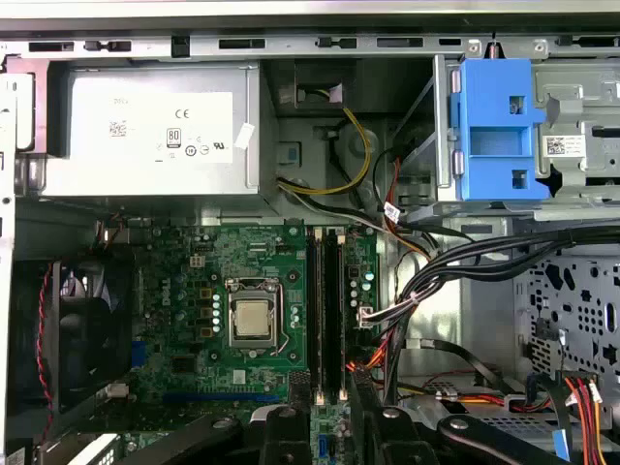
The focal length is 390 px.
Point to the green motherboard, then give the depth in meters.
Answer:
(195, 281), 0.362 meters

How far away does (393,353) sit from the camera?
1.010 ft

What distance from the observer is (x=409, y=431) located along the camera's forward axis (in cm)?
10.0

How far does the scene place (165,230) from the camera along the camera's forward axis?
362 millimetres

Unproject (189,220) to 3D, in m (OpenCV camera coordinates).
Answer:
(-0.110, -0.015, 0.358)

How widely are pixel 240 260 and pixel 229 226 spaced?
3.4cm

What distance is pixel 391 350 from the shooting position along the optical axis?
310mm

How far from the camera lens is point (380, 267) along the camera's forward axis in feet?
1.181

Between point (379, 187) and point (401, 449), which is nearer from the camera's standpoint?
point (401, 449)

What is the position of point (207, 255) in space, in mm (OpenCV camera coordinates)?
(-95, 18, 364)

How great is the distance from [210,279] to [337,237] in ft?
0.411

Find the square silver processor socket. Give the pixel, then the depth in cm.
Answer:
(253, 318), 35.6 cm

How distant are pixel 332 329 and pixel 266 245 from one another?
0.099 m

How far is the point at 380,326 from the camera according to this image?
12.78 inches

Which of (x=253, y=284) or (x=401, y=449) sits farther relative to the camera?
(x=253, y=284)

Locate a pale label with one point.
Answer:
[156, 127]

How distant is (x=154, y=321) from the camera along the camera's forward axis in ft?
1.183

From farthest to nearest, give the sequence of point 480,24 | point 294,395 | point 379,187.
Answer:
point 379,187 → point 480,24 → point 294,395

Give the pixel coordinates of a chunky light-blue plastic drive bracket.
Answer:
(494, 127)

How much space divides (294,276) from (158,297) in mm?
131

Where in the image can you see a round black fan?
(82, 330)

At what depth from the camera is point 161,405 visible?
34.2 cm
